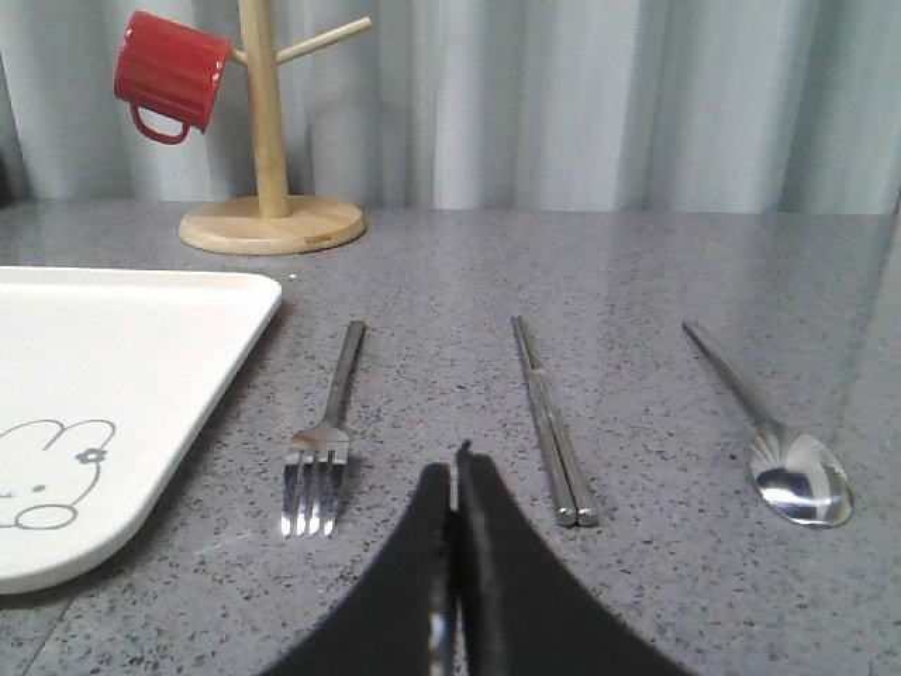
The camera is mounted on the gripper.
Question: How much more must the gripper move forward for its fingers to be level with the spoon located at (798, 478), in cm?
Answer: 14.0 centimetres

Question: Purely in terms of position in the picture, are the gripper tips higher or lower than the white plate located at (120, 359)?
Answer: Lower

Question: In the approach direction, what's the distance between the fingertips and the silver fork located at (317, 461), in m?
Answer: 0.130 metres

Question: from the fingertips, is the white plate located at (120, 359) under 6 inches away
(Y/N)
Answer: N

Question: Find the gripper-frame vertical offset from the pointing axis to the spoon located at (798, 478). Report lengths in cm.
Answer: Down 8.4 centimetres

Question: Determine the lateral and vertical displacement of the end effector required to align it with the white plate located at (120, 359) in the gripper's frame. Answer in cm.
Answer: Left 17.3 centimetres, then down 7.4 centimetres

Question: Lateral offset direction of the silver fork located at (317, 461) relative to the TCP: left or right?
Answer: Left

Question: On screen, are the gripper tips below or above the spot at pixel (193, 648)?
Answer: Above

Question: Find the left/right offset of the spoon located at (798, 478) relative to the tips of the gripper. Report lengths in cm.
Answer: Right 13.5 centimetres

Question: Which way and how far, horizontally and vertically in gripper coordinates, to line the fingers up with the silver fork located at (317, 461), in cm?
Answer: Left 5.3 centimetres, then down 7.1 centimetres

